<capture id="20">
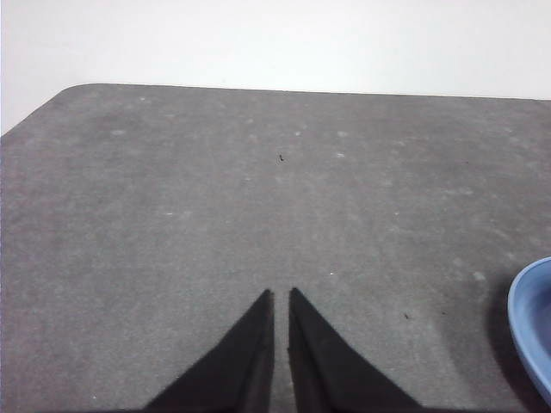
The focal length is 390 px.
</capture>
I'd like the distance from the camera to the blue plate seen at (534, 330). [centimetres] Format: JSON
{"value_cm": 27.1}

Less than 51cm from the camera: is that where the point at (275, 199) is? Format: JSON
{"value": true}

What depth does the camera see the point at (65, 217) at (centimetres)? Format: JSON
{"value_cm": 35.2}

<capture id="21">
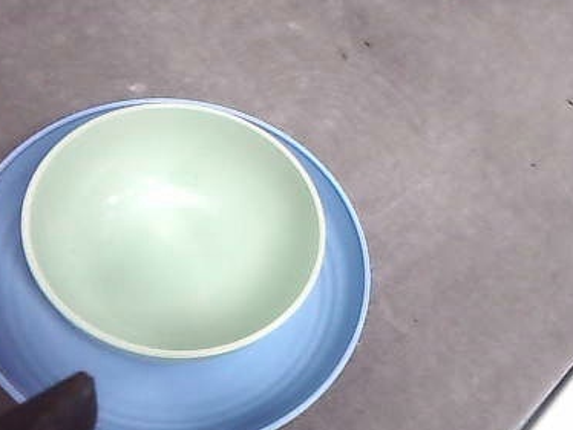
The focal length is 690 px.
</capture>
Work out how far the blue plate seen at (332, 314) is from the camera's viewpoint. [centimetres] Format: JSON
{"value_cm": 37.3}

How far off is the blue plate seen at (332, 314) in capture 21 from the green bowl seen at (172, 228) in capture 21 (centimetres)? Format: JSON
{"value_cm": 9.9}

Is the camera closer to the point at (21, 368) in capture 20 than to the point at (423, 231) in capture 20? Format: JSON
{"value": true}

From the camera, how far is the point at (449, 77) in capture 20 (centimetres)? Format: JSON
{"value_cm": 73.1}

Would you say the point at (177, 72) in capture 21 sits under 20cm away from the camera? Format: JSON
{"value": false}

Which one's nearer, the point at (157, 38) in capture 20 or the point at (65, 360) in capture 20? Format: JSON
{"value": "point at (65, 360) in capture 20"}

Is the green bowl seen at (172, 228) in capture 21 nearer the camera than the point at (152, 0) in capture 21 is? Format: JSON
{"value": true}

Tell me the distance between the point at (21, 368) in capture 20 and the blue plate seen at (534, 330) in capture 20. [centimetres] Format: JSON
{"value_cm": 32.8}

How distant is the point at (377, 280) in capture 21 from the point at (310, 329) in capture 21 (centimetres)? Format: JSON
{"value_cm": 6.2}

